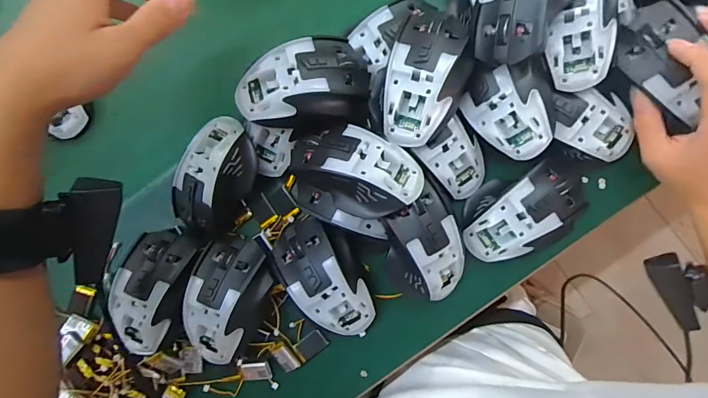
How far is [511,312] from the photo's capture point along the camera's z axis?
0.519 metres

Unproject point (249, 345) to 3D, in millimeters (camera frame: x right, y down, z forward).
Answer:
(-102, 143, 395)

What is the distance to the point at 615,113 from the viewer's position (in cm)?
35.2

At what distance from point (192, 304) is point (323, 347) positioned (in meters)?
0.131

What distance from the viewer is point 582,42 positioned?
33.0 cm

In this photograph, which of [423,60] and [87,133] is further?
[87,133]

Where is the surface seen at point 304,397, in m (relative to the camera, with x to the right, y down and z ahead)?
(-0.049, 0.200, 0.406)

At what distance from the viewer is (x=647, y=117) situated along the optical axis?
0.348 meters

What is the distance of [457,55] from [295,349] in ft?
1.016

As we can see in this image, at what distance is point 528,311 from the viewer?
53.0 centimetres

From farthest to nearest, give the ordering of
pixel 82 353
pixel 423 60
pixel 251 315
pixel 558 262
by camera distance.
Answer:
pixel 558 262
pixel 82 353
pixel 251 315
pixel 423 60

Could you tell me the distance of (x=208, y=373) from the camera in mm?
410

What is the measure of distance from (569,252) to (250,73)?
3.128ft

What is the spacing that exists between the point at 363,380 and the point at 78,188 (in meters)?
0.300

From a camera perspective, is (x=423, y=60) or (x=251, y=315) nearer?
(x=423, y=60)

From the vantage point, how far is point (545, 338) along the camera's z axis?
496mm

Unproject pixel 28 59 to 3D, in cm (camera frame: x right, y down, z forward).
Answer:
(-18.1, -7.8, 22.5)

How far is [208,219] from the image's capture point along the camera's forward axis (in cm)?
38.2

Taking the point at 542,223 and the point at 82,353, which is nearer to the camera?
the point at 542,223

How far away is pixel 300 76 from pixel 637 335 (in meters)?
1.108

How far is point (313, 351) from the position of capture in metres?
0.401

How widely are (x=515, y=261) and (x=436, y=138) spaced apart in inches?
5.57

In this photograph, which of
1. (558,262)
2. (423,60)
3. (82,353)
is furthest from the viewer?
(558,262)
